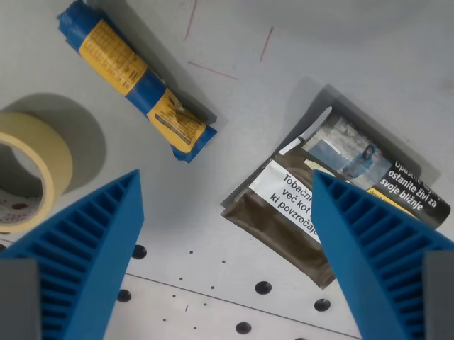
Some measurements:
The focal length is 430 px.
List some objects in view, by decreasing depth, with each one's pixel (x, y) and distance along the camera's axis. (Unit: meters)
brown tobacco pouch: [274, 208]; 0.414 m
masking tape roll: [27, 134]; 0.354 m
blue yellow snack package: [88, 30]; 0.321 m

